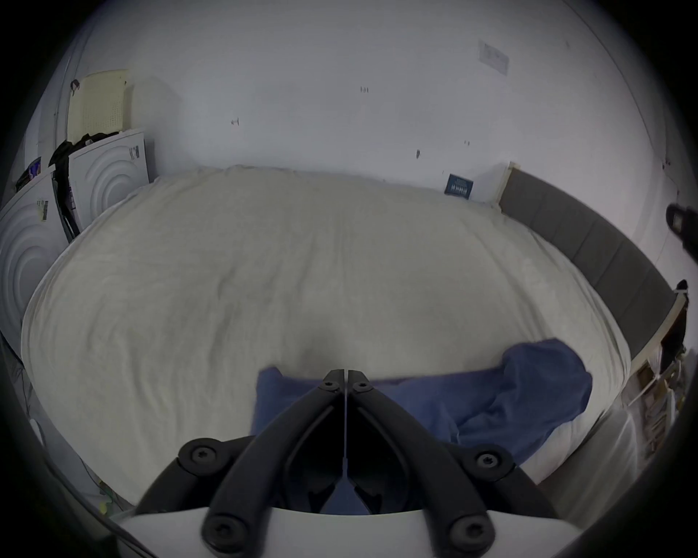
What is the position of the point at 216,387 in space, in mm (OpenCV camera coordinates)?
(-132, 106, 160)

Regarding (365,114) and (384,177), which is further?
(384,177)

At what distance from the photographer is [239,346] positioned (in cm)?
20.0

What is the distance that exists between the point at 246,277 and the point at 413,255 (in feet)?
0.995

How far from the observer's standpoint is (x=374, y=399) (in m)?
0.077

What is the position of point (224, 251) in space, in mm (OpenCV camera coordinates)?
(-216, -49, 315)

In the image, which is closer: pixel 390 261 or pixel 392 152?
pixel 390 261

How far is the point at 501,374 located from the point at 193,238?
0.573 metres

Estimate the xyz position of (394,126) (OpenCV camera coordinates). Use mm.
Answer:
(226, -770, 834)

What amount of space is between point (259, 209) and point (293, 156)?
25.72 inches

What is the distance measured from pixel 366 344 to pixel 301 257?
0.180 metres

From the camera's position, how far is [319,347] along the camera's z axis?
21.8cm

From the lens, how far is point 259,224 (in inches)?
15.73

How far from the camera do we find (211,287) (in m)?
0.253

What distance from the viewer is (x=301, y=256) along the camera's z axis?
1.095ft

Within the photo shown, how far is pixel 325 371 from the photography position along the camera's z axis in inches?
7.79

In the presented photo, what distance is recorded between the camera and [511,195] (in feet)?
2.865

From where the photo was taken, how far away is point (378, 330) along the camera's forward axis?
249 mm

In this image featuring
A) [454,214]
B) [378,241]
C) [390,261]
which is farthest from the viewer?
[454,214]

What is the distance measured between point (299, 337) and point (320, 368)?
4.5cm

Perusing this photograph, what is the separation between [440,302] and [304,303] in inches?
8.09

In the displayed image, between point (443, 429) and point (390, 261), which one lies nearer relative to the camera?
point (443, 429)

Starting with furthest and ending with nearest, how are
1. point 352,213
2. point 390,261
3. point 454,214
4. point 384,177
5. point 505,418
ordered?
point 384,177, point 454,214, point 352,213, point 390,261, point 505,418
